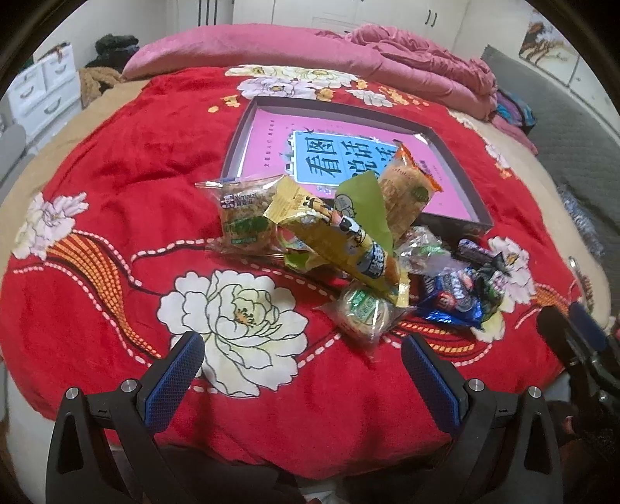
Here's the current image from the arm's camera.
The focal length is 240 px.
From the viewpoint of this photo, point (409,315) is 7 inches away.
The range from the camera to the snack packets seen at (349,248) is 6 inches.
Weighing point (350,103) against the red floral blanket seen at (116,202) for camera distance, the nearer is the red floral blanket seen at (116,202).
The depth of point (379,425) is 5 inches.
From the lens, point (137,237) is about 6 inches away.
The z-distance from the camera to point (338,240) is 6 inches.
